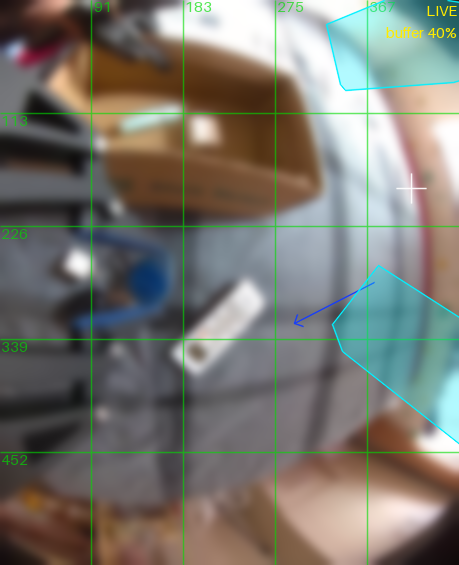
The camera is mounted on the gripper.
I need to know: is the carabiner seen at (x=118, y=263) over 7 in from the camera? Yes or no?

Yes

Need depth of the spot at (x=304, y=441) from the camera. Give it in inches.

13.1

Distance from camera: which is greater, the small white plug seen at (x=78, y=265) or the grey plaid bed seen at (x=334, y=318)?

grey plaid bed

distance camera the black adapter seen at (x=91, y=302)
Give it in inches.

7.9

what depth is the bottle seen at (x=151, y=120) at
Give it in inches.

8.6

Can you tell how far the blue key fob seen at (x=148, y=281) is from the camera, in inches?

4.6

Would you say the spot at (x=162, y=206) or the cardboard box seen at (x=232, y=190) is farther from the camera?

spot at (x=162, y=206)

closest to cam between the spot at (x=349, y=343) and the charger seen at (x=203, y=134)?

charger seen at (x=203, y=134)

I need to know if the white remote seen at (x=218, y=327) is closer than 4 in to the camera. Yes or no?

No

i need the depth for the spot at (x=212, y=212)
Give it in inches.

10.7

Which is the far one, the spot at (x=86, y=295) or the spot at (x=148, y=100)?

spot at (x=148, y=100)

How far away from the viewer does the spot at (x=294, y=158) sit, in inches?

8.7

